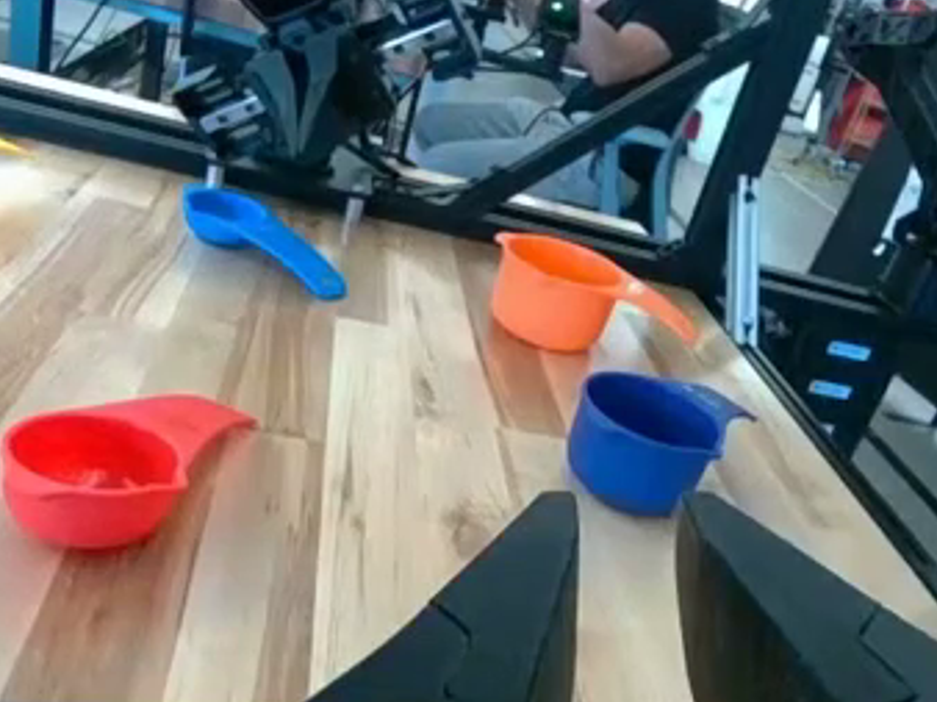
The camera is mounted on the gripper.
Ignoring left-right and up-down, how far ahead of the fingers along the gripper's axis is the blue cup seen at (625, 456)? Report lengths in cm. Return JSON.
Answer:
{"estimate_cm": 29.4}
